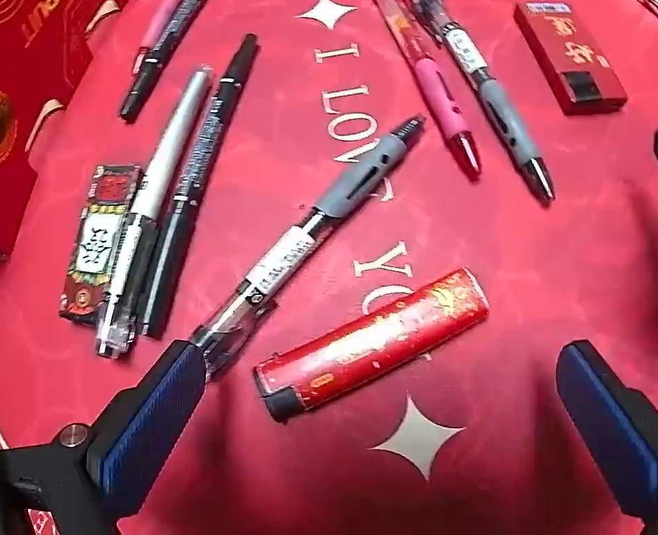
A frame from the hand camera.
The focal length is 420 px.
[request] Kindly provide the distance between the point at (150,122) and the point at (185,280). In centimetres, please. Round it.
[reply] 8 cm
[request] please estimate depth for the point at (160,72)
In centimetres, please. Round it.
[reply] 18 cm
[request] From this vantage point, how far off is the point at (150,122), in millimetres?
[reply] 175 mm
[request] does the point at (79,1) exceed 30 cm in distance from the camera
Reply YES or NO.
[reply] NO
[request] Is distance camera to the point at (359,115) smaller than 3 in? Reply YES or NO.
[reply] NO
